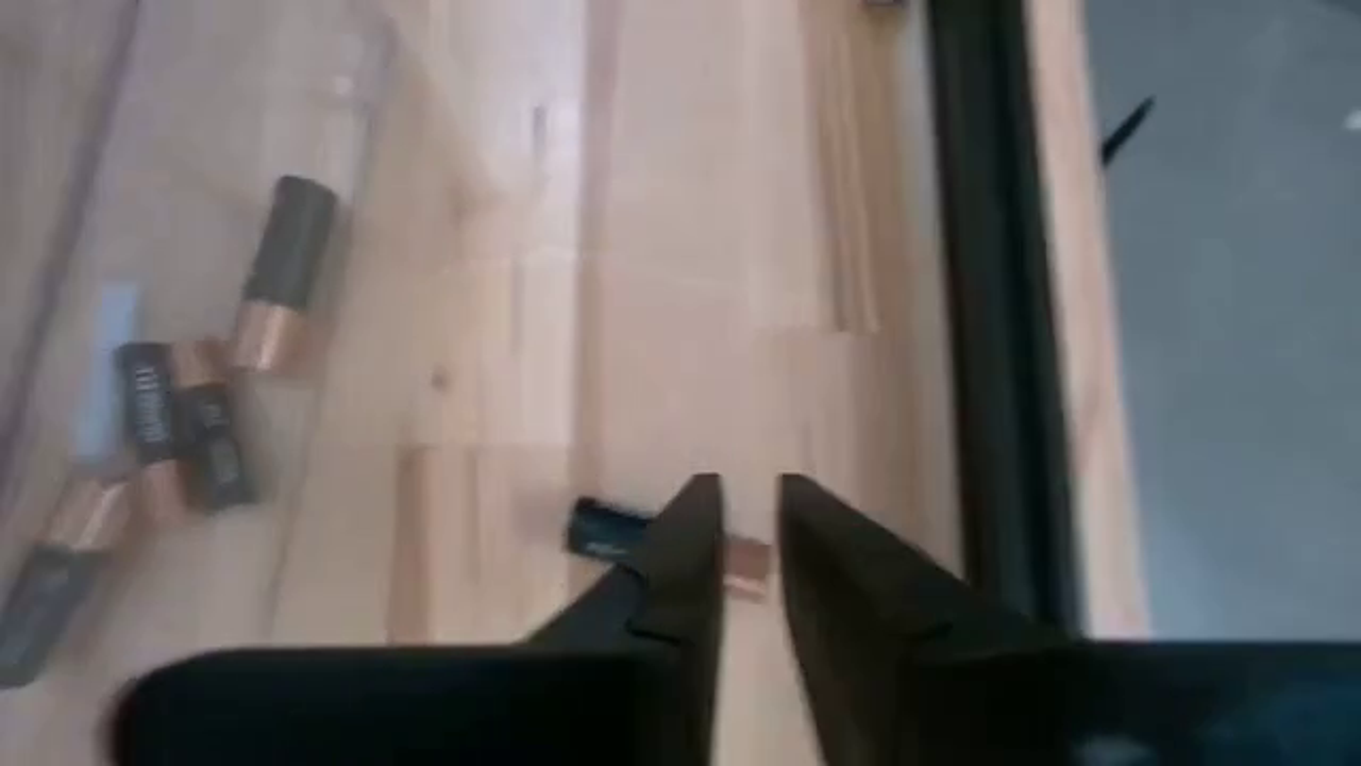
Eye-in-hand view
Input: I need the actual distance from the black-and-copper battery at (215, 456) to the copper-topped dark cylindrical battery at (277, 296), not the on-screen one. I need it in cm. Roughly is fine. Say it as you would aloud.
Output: four centimetres
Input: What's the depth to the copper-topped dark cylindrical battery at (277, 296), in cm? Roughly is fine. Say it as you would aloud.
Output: eighteen centimetres
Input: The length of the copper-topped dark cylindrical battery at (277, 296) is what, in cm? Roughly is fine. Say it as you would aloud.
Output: five centimetres
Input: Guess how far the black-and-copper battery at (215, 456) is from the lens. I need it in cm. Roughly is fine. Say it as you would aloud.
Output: seventeen centimetres
